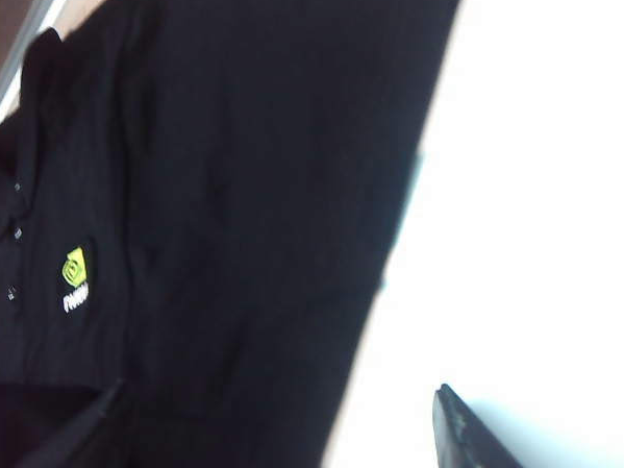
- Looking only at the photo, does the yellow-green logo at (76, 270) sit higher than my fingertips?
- Yes.
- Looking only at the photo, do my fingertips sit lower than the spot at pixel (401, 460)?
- No.
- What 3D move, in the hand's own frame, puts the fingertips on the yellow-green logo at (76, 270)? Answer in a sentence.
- Measured from the fingertips in the end effector's frame, the yellow-green logo at (76, 270) lies 140 mm left, 88 mm down and 153 mm forward.
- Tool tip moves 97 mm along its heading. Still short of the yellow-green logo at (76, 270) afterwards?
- Yes
